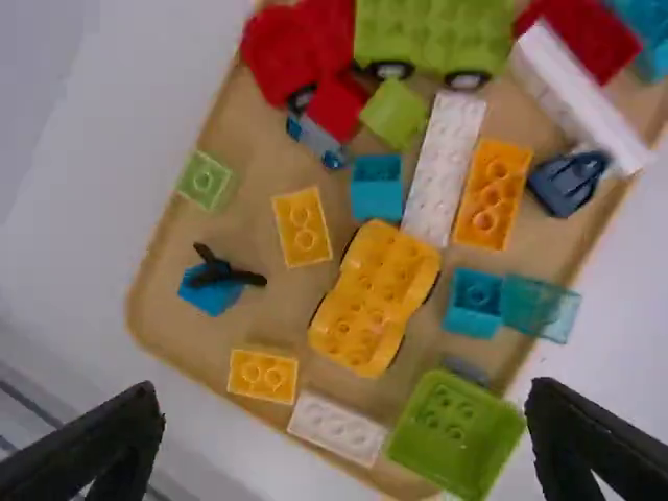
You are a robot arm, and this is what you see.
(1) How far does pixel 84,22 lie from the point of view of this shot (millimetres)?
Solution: It's roughly 316 millimetres from the lens.
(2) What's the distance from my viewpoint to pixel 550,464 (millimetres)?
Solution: 85 millimetres or so.
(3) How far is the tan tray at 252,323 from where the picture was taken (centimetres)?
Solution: It's roughly 30.6 centimetres from the lens.
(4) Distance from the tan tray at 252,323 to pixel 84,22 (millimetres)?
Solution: Roughly 270 millimetres in a straight line.
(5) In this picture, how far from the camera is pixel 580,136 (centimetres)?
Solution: Depth: 23.4 centimetres.
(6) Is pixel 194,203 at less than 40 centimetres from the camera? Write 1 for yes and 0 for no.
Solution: 1
